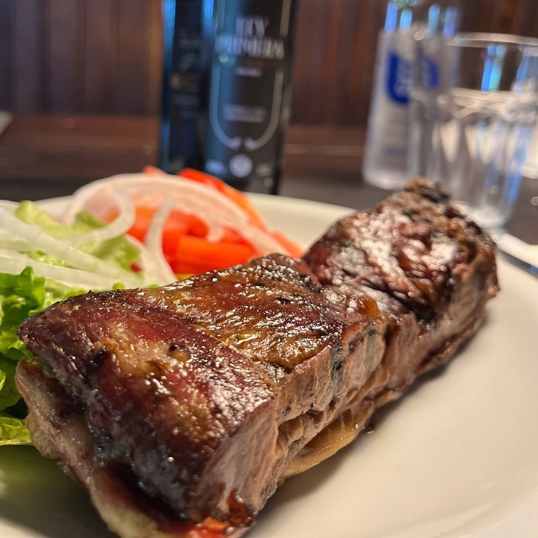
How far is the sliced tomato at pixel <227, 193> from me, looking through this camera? Somewhere near 33.6 centimetres.
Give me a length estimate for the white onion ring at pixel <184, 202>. It's about 7.6 centimetres long.
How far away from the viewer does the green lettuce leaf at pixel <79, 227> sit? Looks like 30.1 centimetres.
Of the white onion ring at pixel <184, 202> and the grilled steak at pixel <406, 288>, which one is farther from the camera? It's the white onion ring.
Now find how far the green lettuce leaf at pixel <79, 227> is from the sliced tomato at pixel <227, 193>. 6.2 centimetres or so.
